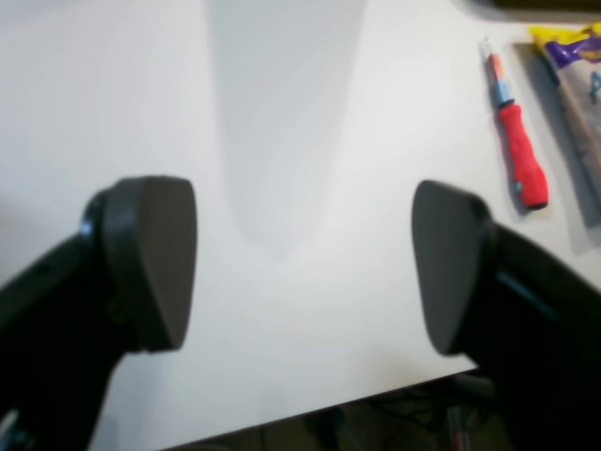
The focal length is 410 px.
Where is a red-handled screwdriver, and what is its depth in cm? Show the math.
Position in the image: (527, 170)
Edge pixels: (482, 48), (539, 208)
Span in pixels = √((539 − 482)² + (208 − 48)²) = 170 px
True span ≈ 13.6 cm
Distance = focal length × true span ÷ span in pixels = 410 × 13.6 ÷ 170 = 32.8 cm
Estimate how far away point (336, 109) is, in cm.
26.8
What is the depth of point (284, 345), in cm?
23.3
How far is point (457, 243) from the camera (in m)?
0.082
